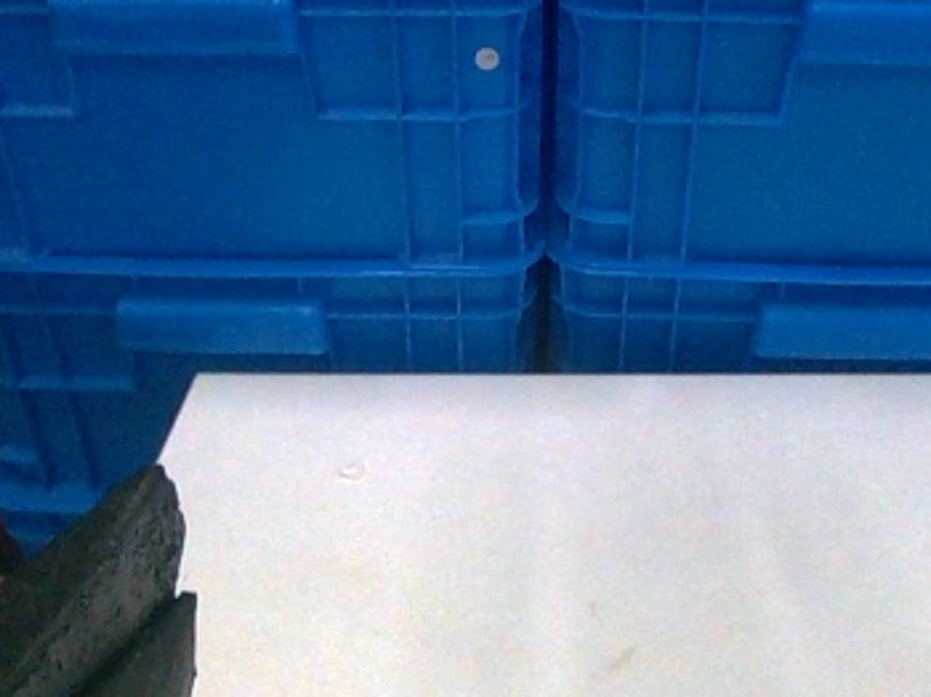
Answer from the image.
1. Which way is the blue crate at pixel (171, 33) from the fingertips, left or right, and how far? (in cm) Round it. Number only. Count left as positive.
16
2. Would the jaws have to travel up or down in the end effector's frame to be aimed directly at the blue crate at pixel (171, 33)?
down
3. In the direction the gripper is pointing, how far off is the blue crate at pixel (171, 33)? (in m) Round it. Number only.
0.36
